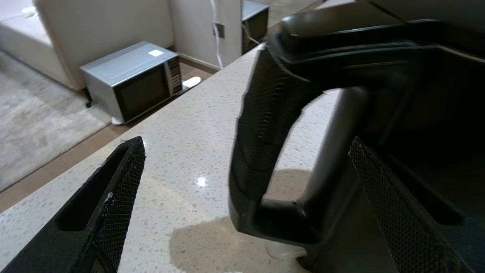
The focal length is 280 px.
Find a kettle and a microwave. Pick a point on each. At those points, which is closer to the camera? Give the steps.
Kettle: pixel (389, 220), depth ≈ 9.1 cm
Microwave: pixel (133, 78), depth ≈ 145.1 cm
Depths: 9.1 < 145.1
Closer: kettle
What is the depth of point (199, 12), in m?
1.710
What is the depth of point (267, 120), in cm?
10.8
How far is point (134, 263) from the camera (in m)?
0.220
